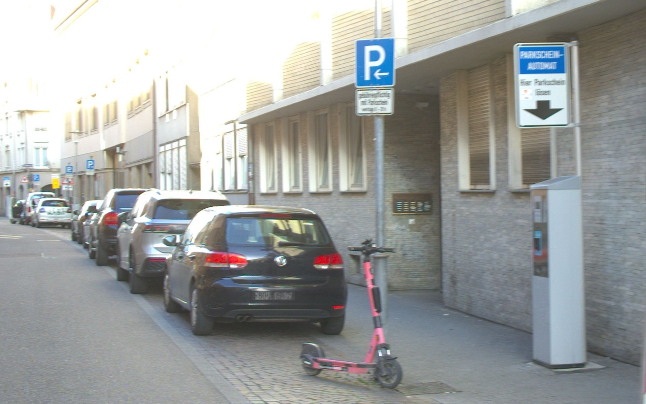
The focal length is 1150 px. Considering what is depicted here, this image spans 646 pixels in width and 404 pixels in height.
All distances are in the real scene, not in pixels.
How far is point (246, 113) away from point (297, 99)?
6889 millimetres

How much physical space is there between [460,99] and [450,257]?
356 cm

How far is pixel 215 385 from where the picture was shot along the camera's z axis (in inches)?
380

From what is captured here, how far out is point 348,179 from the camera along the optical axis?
2005cm

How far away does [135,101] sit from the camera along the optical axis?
52.8 m

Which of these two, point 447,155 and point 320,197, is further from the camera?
point 320,197

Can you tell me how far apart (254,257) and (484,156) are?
3565 millimetres

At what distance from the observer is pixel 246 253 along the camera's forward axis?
1255 cm

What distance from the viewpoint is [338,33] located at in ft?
59.3

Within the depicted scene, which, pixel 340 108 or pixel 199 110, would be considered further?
pixel 199 110

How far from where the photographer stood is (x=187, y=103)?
3770cm

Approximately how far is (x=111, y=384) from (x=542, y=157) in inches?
215

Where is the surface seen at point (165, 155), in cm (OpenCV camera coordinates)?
(-558, -151, 4139)

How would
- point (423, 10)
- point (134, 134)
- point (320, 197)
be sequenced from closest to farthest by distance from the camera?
point (423, 10) → point (320, 197) → point (134, 134)

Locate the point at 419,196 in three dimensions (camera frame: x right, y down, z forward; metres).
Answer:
(1.53, -0.03, 17.85)

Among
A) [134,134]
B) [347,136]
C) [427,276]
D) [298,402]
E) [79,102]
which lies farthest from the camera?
[79,102]

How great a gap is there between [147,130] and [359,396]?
4028 cm

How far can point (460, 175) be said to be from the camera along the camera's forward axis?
15.1m

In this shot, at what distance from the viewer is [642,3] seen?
917 cm

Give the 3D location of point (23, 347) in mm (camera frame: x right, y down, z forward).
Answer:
(-3060, 1529, 11841)

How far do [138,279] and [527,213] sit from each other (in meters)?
9.83

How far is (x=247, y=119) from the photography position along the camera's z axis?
27.6 metres

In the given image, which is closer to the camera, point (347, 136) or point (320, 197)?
point (347, 136)
